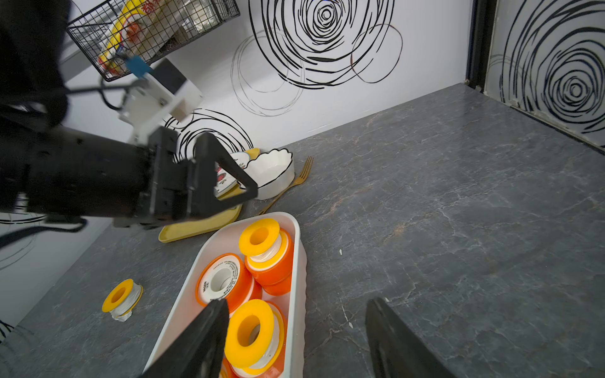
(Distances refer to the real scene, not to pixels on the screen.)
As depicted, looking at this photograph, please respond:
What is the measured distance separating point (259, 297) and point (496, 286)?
10.52 inches

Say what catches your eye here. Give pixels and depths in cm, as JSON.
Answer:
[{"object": "loose spool", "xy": [121, 298], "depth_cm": 37.6}]

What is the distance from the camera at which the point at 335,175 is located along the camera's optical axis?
43.8 centimetres

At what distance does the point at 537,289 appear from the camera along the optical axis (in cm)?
19.7

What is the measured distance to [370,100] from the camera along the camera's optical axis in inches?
22.62

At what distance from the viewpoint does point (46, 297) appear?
1.735ft

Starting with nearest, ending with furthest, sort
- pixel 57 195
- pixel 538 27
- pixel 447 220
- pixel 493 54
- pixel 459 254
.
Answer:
pixel 57 195, pixel 459 254, pixel 447 220, pixel 538 27, pixel 493 54

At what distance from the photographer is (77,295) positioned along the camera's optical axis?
0.48 m

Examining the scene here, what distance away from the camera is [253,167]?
20.88 inches

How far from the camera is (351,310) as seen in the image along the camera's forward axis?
243 mm

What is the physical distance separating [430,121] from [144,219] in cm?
51.3

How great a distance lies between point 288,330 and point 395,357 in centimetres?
14.5

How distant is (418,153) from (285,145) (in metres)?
0.38

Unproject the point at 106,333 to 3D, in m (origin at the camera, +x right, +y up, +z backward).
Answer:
(-0.326, -0.233, -0.362)

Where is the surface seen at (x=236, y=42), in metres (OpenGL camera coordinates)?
(-0.150, 0.343, -0.531)

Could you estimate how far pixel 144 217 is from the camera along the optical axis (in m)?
0.16

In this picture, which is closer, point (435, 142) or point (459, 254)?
point (459, 254)

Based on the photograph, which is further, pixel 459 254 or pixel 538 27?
pixel 538 27
